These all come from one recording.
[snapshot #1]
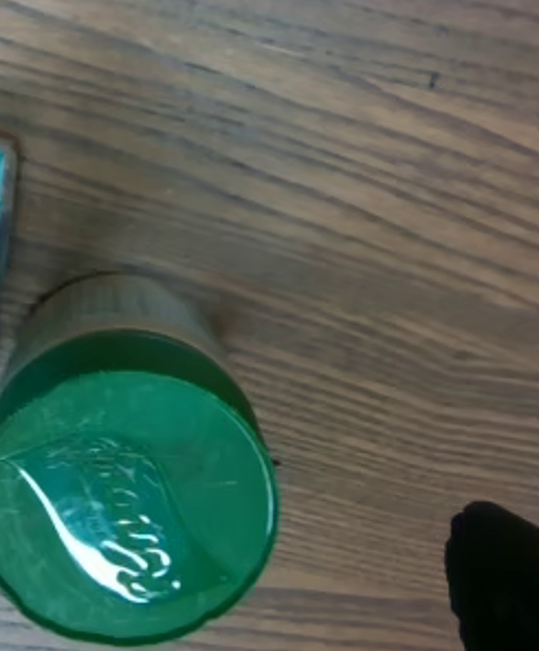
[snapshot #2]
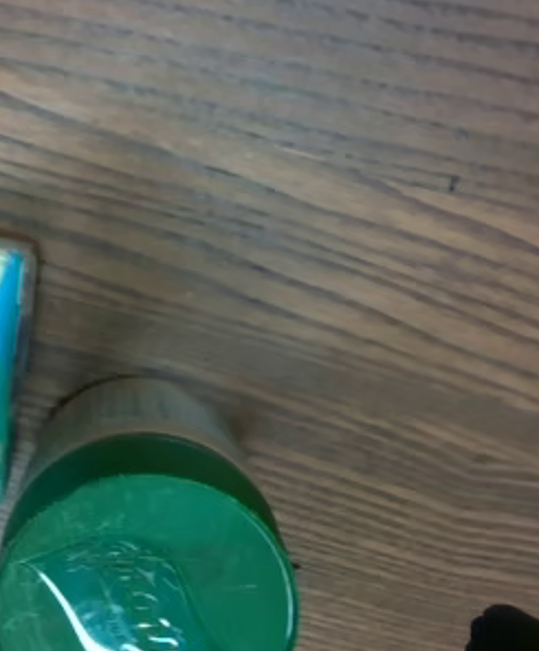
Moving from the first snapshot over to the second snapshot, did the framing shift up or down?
up
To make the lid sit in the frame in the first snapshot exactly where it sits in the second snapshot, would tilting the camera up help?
yes
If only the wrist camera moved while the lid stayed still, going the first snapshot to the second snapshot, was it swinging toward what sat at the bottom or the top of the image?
the top
